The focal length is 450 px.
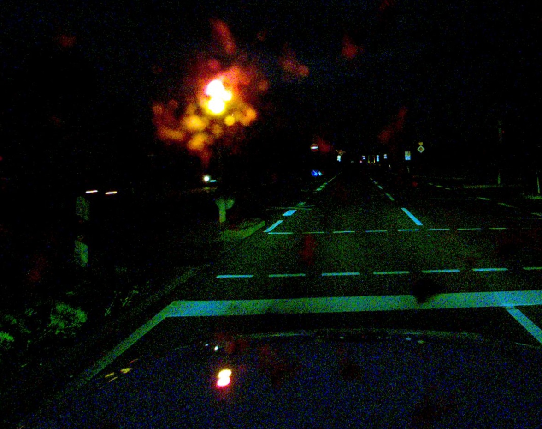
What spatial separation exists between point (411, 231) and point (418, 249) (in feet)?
6.08

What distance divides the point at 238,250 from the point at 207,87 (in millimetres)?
4462

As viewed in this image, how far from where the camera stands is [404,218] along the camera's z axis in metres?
11.5

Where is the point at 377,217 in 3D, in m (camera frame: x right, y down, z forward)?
(2.87, 0.10, 12.02)

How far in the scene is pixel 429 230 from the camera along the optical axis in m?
9.46

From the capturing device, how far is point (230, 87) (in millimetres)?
10985

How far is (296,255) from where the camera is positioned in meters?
7.58

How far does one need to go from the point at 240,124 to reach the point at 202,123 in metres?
0.90

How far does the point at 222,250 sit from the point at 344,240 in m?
2.28

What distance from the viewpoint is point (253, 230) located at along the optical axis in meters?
10.2

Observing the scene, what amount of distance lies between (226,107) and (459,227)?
20.3 ft

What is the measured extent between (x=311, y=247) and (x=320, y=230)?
197 centimetres

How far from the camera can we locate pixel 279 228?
10.7 meters

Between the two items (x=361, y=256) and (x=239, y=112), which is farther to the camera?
(x=239, y=112)

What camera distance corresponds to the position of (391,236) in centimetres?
894

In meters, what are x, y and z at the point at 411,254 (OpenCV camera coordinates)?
(2.24, 0.66, 7.08)

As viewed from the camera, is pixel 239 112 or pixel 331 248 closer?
pixel 331 248

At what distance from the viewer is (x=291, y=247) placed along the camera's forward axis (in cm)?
822

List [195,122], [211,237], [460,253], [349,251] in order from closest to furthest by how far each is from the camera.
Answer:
[460,253] → [349,251] → [211,237] → [195,122]

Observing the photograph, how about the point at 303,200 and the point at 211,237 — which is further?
the point at 303,200

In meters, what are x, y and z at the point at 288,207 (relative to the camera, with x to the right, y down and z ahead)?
(0.61, -0.23, 15.74)

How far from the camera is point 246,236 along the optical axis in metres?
9.69

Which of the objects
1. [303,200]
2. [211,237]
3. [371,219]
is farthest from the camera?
[303,200]
